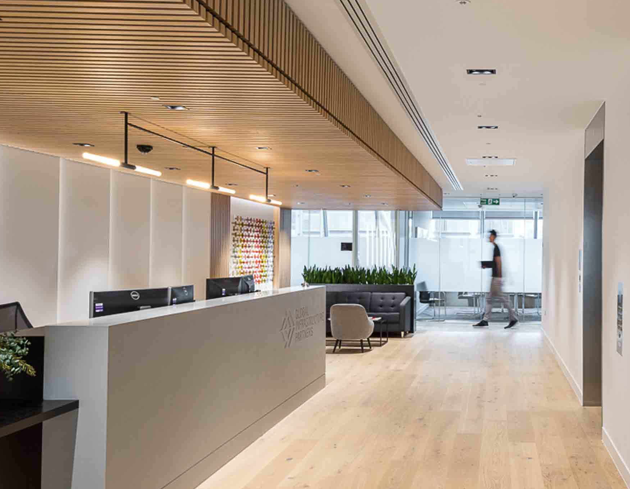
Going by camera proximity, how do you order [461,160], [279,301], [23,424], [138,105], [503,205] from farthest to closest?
[503,205] > [461,160] > [279,301] > [138,105] > [23,424]

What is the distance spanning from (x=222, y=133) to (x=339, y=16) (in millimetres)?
1830

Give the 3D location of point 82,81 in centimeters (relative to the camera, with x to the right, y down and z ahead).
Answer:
(-128, -89, 419)

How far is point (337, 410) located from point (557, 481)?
255 centimetres

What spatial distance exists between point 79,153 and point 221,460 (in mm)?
3460

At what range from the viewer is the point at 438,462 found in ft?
17.1

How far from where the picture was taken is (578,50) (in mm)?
4764

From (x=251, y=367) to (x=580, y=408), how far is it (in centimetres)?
337

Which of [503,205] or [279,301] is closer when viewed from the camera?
[279,301]

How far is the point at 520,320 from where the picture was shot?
1599cm

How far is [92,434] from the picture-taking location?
351cm

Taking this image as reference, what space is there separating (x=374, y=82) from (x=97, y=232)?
3.96 metres

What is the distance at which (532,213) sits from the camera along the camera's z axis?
1605 centimetres

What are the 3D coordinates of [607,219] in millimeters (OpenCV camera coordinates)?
(2113, -178, 5612)

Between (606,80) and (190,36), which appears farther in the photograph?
(606,80)

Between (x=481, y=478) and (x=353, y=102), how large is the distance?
2948 mm

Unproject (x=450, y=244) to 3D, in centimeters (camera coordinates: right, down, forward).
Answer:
(285, 0, 1624)

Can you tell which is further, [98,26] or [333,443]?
[333,443]

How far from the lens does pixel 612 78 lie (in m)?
5.40

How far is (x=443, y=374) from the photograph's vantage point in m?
9.16

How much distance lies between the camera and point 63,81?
4193 mm

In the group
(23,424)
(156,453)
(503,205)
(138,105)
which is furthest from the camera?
(503,205)

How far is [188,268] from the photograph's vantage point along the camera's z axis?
428 inches
